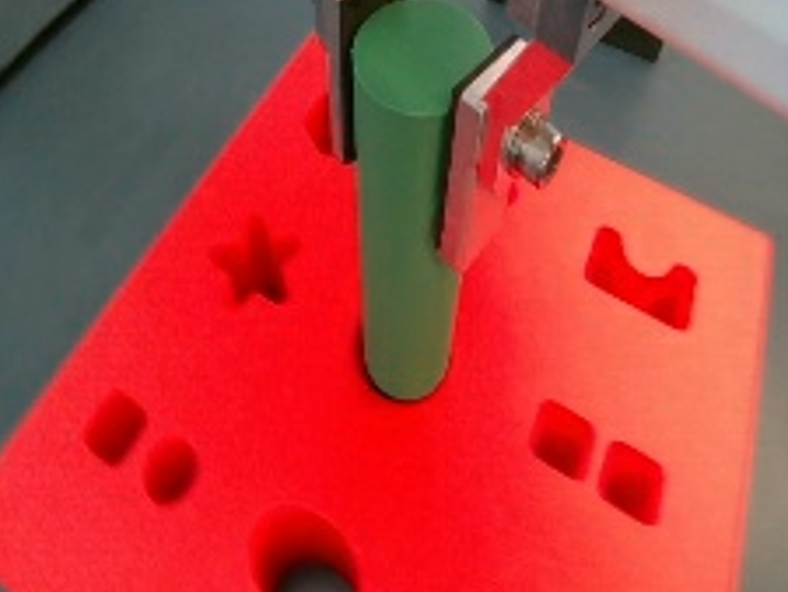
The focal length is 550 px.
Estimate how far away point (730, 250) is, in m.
0.23
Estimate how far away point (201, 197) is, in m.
0.24
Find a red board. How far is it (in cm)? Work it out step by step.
Location: (558, 527)
Opposite edges: (91, 332), (738, 581)
Apparent size = √((738 − 91)² + (581 − 332)²) = 693 px
True size ≈ 23.2 cm
Depth = focal length × true size / apparent size = 550 × 23.2 / 693 = 18.4 cm
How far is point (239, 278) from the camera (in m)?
0.24
